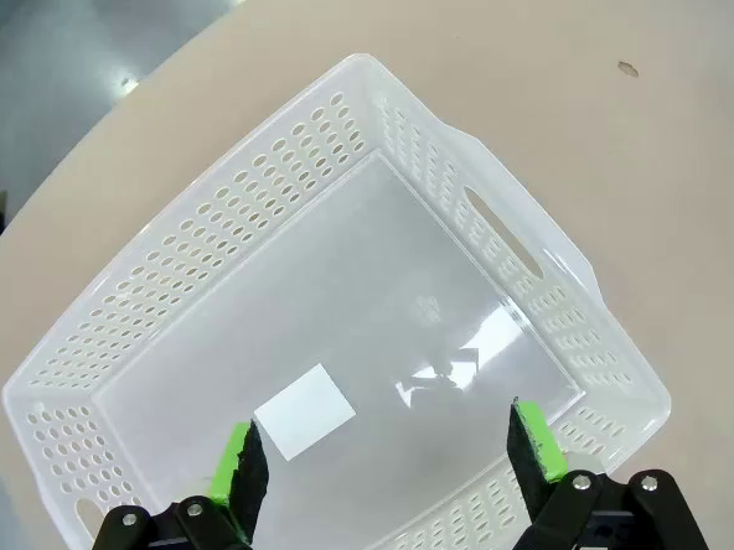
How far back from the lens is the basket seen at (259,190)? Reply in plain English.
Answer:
22 cm from the camera.
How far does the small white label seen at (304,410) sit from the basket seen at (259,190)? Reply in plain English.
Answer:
Around 12 cm, point to point.
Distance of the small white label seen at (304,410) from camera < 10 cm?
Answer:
no
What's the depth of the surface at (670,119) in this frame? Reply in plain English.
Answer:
About 27 cm.
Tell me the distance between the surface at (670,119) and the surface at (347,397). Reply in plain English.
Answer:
~30 cm
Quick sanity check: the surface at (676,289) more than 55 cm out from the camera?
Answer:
no
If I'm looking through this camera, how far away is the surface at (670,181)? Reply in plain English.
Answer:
Maybe 26 cm.
